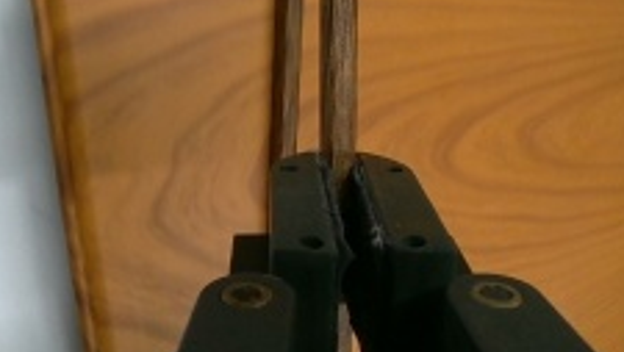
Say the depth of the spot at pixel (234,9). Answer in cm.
16.2 cm
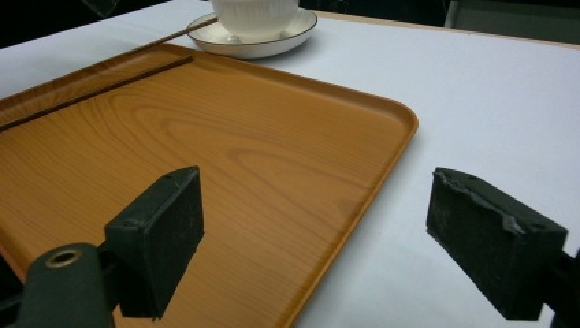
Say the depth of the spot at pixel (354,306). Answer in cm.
14.8 cm
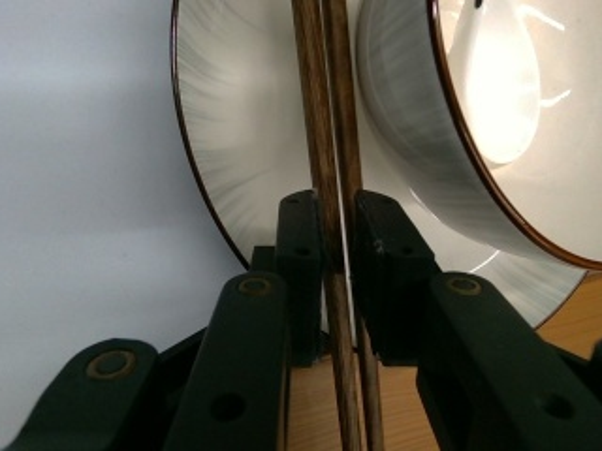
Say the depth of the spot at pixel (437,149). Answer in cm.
8.6 cm
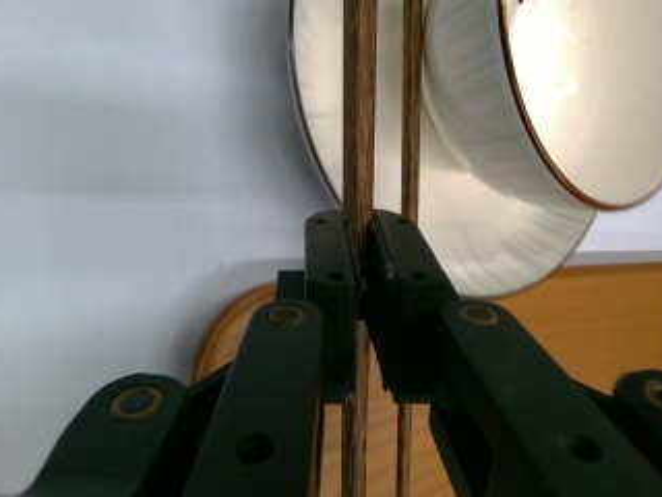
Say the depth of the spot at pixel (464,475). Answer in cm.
6.7 cm
